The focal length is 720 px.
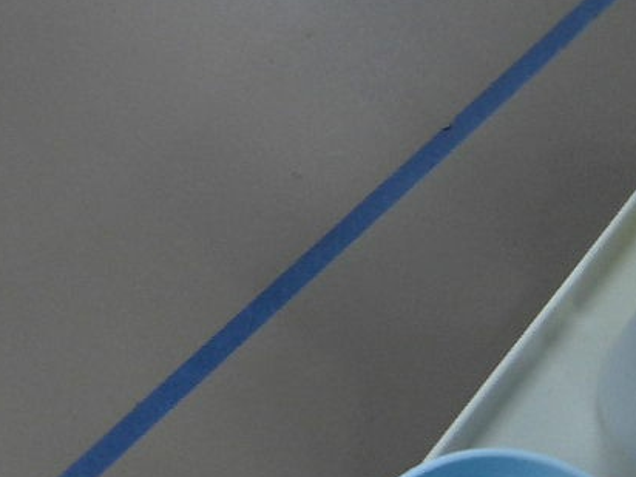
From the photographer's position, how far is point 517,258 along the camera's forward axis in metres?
0.28

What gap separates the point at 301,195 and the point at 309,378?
75 millimetres

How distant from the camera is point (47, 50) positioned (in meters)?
0.33

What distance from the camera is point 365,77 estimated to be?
31.5 cm

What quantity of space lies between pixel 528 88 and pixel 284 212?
0.385 feet

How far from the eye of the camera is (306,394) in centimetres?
26.2

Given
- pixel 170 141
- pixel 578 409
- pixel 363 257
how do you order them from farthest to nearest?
1. pixel 170 141
2. pixel 363 257
3. pixel 578 409

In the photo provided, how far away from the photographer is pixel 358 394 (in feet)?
0.86

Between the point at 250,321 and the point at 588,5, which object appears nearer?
the point at 250,321

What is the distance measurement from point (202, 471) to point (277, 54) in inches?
7.09

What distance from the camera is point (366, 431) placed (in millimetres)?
256

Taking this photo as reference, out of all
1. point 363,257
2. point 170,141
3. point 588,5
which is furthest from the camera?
point 588,5

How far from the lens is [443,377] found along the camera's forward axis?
10.38 inches

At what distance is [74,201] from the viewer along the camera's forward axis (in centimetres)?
29.4

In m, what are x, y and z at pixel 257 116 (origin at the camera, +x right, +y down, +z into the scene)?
(-0.026, -0.053, 0.309)

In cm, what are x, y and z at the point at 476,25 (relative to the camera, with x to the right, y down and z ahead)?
(7.0, -9.5, 32.5)

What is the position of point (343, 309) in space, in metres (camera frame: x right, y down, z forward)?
(0.010, 0.027, 0.274)

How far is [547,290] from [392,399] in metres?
0.07

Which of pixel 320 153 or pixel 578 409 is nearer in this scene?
pixel 578 409

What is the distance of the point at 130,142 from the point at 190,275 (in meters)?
0.07

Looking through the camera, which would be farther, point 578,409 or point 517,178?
point 517,178

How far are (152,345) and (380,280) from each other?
91mm

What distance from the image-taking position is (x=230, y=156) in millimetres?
301
